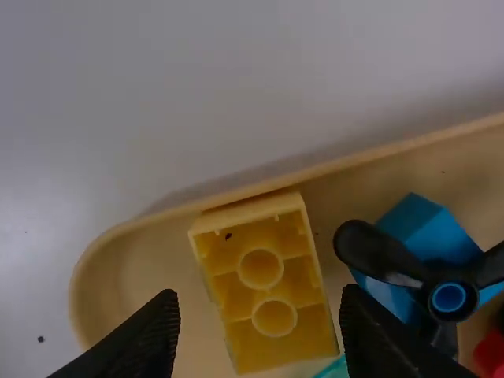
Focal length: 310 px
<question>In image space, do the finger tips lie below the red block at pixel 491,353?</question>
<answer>No.</answer>
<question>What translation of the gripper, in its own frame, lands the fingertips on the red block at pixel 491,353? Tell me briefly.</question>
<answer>Should be 0.082 m right, 0.026 m down and 0.002 m forward.</answer>
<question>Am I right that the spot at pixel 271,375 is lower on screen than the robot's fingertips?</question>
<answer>Yes.</answer>
